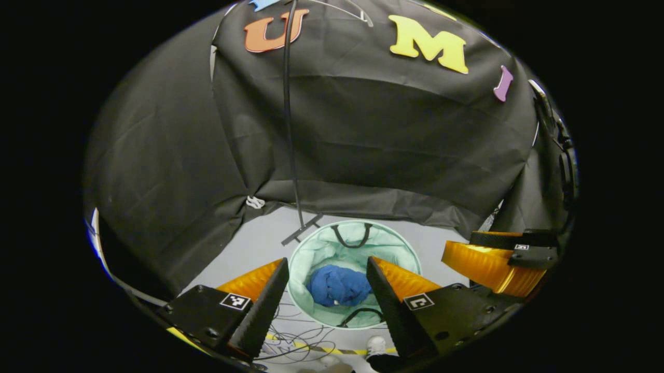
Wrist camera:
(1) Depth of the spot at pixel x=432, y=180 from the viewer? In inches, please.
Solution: 27 inches
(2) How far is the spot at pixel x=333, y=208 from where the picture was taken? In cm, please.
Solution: 90 centimeters
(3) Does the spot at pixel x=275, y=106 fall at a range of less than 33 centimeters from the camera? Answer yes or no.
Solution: no
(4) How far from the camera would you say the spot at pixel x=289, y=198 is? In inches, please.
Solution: 38 inches
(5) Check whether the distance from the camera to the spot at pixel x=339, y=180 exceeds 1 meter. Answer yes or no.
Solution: no
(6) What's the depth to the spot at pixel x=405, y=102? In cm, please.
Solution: 48 centimeters
